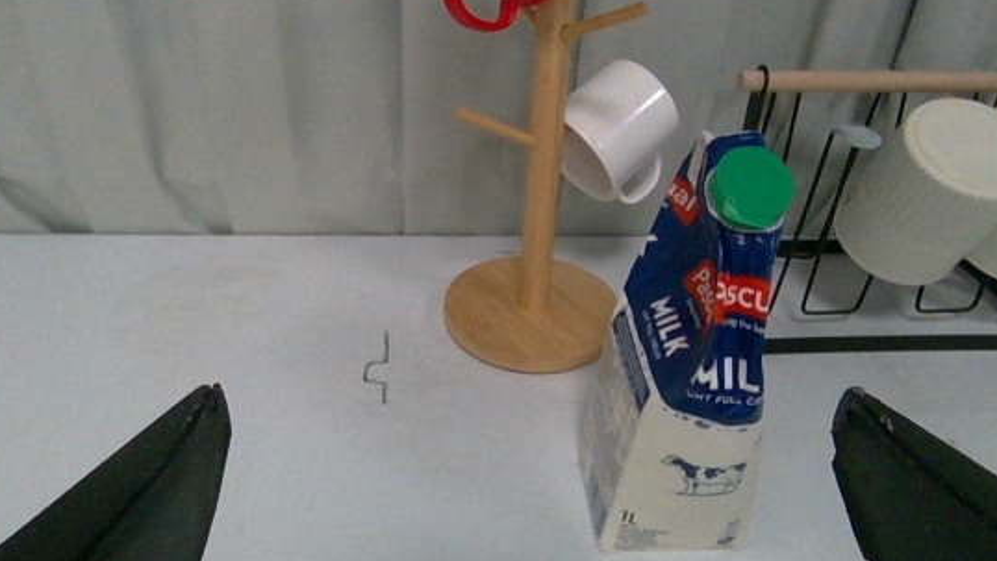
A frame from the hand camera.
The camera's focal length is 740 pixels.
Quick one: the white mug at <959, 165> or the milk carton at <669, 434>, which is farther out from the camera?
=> white mug
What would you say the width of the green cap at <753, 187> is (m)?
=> 0.030
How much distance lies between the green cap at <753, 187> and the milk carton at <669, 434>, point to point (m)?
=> 0.107
